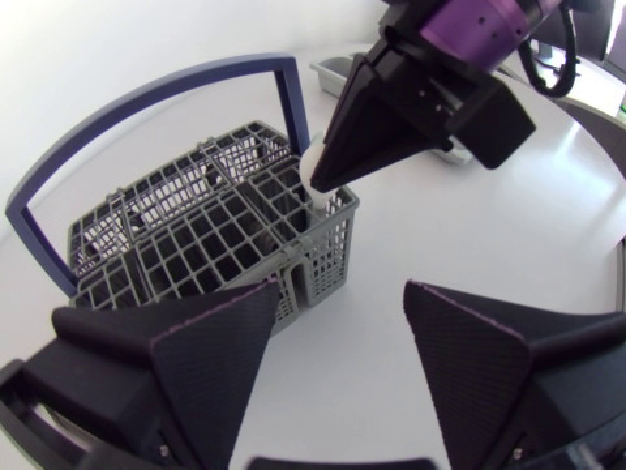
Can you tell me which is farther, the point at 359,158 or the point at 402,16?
the point at 359,158

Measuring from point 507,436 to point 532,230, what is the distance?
38.3cm

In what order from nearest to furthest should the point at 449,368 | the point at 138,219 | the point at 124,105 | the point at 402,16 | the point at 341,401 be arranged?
1. the point at 449,368
2. the point at 402,16
3. the point at 124,105
4. the point at 138,219
5. the point at 341,401

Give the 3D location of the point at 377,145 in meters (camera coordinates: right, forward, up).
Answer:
(0.029, 0.127, 0.040)

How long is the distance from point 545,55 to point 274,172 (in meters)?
1.491

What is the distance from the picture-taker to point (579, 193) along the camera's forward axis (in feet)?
1.174

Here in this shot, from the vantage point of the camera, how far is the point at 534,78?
11.5 centimetres

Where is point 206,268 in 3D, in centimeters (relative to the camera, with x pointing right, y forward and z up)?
(-6.7, 17.7, -2.1)

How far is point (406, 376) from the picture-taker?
0.778ft

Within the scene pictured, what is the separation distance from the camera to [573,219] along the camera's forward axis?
325mm

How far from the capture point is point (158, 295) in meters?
0.166

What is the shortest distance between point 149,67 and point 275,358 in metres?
0.589

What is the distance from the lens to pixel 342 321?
27.4cm

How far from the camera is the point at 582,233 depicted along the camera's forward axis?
30.9 centimetres

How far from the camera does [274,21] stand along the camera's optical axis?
63.0 cm

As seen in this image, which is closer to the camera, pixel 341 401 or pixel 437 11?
pixel 437 11

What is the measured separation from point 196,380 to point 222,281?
4.77 inches

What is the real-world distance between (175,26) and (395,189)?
55.5cm

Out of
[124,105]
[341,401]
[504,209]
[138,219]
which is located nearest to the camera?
[124,105]

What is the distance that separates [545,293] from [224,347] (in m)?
0.359

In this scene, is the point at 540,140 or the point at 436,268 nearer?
the point at 436,268

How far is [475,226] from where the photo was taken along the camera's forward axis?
33.1cm

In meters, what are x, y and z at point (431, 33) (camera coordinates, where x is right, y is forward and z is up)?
(0.047, 0.093, 0.082)
